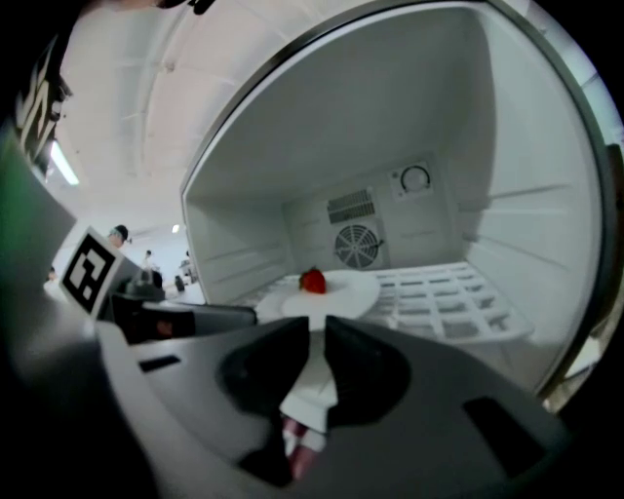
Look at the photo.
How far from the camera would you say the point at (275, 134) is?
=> Around 11.6 cm
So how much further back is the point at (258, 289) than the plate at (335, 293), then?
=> Around 9.7 cm
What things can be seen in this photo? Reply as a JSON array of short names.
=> ["strawberry", "white plate", "white wire-style shelf", "fan grille", "dial", "open fridge or freezer compartment", "gripper", "black-and-white square marker", "ceiling light", "people in the background"]
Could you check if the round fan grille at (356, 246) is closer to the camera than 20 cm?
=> No
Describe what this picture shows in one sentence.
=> A gripper reaches toward an open fridge or freezer compartment, where a red strawberry sits on a white plate on a slotted shelf.
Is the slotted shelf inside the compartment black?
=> No, the slotted shelf is white.
